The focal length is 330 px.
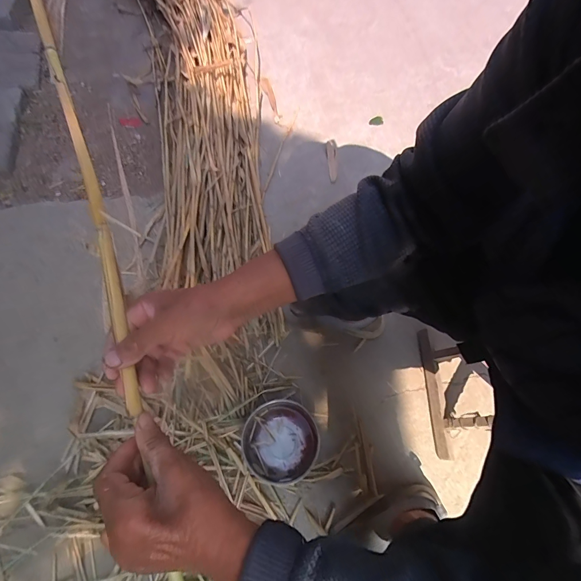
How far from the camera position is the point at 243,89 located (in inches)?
50.08

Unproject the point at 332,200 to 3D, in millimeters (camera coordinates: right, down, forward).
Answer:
(144, -310, 1142)

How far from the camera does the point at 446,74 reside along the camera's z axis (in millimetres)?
1465

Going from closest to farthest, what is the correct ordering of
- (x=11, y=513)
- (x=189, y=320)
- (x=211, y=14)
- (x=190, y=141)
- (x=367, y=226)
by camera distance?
(x=189, y=320) < (x=367, y=226) < (x=11, y=513) < (x=190, y=141) < (x=211, y=14)

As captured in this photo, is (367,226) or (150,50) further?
(150,50)

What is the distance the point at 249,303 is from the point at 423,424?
633mm

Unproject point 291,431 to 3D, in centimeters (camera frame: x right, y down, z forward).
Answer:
(0.2, 31.6, 74.9)

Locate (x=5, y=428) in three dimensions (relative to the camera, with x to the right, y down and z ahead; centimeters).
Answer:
(-60.8, 29.5, 71.0)

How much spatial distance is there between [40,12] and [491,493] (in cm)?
76.4

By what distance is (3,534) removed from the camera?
626mm

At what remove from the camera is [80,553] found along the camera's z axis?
633 mm

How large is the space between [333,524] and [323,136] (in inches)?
46.50

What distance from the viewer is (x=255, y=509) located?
0.703 m

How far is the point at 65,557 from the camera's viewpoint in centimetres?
62.8

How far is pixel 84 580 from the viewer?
616 millimetres

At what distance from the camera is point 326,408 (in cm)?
79.3

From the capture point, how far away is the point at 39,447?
714mm

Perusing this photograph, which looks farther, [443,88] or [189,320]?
[443,88]

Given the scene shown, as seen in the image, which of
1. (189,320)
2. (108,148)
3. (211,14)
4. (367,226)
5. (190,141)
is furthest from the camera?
(211,14)

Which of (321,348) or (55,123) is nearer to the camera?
(321,348)

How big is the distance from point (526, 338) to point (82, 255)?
1.053m

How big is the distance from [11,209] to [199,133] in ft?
1.956

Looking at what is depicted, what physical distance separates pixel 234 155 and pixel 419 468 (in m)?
1.002
